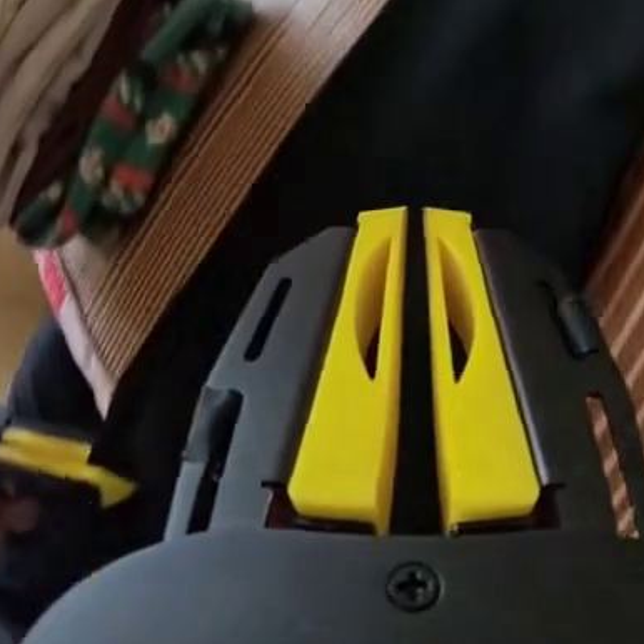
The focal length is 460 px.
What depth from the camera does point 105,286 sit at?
34.0 cm

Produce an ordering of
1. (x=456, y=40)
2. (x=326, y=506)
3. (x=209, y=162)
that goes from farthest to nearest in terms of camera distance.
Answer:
(x=209, y=162) > (x=456, y=40) > (x=326, y=506)

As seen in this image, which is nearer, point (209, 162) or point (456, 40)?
point (456, 40)

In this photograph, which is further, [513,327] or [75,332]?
[75,332]

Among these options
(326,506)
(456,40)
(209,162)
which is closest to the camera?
(326,506)

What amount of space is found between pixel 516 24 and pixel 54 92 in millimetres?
312

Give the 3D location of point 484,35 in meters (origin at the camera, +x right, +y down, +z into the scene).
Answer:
(0.081, -0.146, 0.199)

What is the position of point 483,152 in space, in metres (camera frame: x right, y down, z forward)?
(0.071, -0.075, 0.190)

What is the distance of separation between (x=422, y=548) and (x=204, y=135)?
325 mm

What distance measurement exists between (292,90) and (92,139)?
5.67 inches

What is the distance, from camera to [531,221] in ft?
0.564

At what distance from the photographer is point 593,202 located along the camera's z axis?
6.21 inches

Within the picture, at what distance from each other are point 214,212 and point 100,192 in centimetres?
9.3

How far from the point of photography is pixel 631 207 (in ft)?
0.494

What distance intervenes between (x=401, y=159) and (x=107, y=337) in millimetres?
240

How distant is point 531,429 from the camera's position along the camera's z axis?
2.67 inches

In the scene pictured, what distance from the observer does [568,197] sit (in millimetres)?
164

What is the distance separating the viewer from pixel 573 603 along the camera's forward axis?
4.4 centimetres

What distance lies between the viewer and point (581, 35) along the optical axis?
16.9cm

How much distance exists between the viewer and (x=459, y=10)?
21.1 cm

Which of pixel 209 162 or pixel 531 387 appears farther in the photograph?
pixel 209 162

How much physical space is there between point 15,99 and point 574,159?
34.6 centimetres

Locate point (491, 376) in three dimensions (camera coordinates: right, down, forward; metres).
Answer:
(0.028, 0.010, 0.076)
